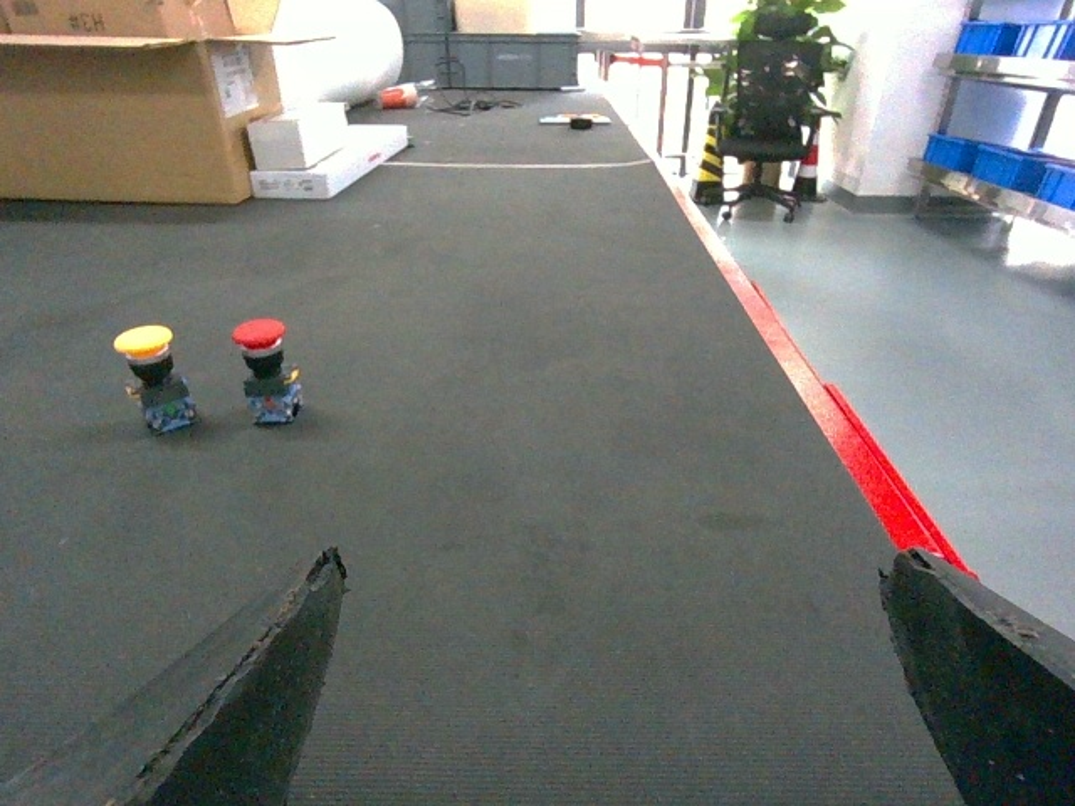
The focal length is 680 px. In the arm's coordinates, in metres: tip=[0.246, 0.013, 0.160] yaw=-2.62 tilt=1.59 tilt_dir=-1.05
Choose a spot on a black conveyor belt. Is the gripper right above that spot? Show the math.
Black conveyor belt: at (613, 553)
Where the gripper would land: below the picture
Error right in the picture ≈ 0.029 m
Error up in the picture ≈ 0.247 m
Picture right, in the arm's axes = (cos(yaw), sin(yaw)) = (cos(-2.62), sin(-2.62)) = (-0.867, -0.498)
Picture up, in the arm's axes = (-sin(yaw), cos(yaw)) = (0.498, -0.867)
Move = error right × picture right + error up × picture up = 0.029 × (-0.867, -0.498) + 0.247 × (0.498, -0.867) = (0.098, -0.229) m
Target = tip + move = (0.246, 0.013) + (0.098, -0.229) = (0.344, -0.216) m
Length of the move = √(0.098² + (-0.229)²) = 0.249 m
Lined up (within 0.02 m)? 0.249 ≥ 0.02, so no
